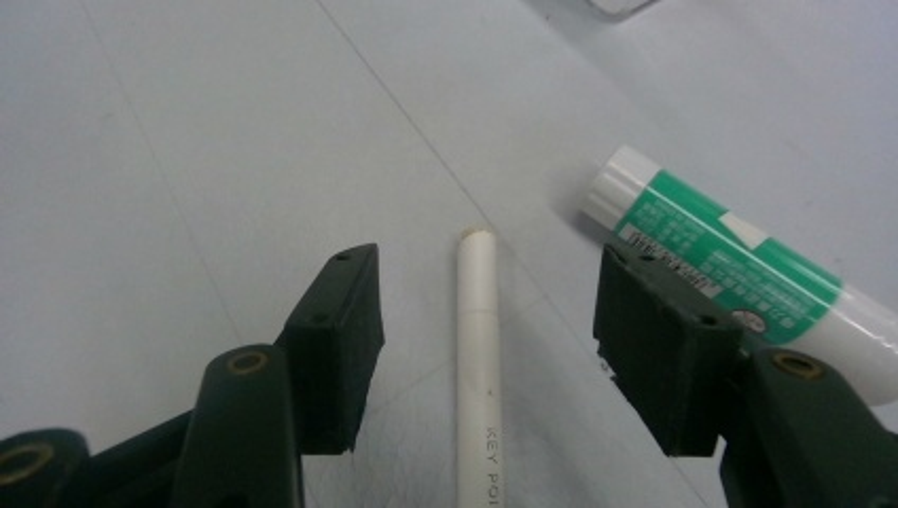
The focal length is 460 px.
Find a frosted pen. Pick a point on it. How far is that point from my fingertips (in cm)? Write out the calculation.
Where the fingertips would meet: pixel (484, 288), depth ≈ 11.2 cm
Frosted pen: pixel (477, 390), depth ≈ 13.1 cm
Forward = object depth − fingertip depth = 13.1 − 11.2 = 1.9 cm
Right of the fingertips ≈ 0.0 cm
Down from the fingertips ≈ 3.0 cm
Total distance = √(forward² + right² + down²) = √(1.9² + 0.0² + 3.0²) = 3.6 cm
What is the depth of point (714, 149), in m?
0.168
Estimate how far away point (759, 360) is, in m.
0.067
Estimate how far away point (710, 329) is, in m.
0.069
